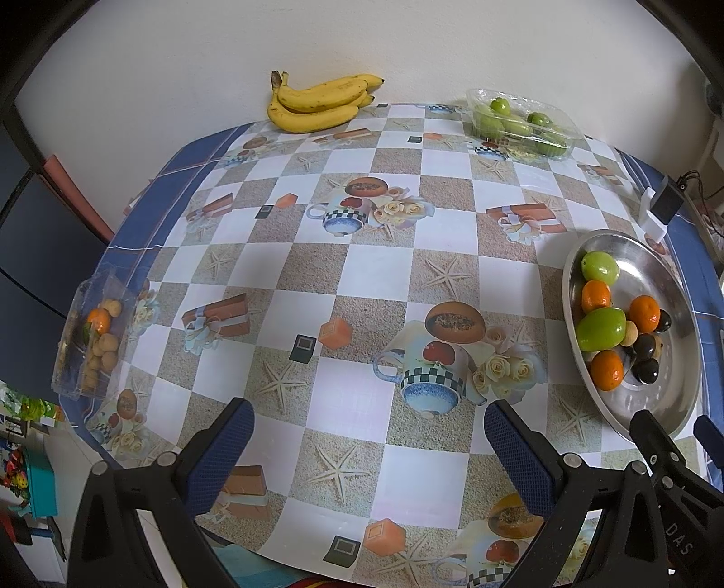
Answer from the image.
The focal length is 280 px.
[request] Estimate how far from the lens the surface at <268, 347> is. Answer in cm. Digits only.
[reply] 24
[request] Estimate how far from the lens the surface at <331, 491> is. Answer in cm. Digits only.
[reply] 18
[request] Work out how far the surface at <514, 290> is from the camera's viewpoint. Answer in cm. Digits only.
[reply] 24
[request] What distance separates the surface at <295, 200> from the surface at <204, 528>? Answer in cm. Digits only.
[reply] 38
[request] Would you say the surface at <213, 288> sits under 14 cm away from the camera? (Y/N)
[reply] N
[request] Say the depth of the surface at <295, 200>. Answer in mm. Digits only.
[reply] 323
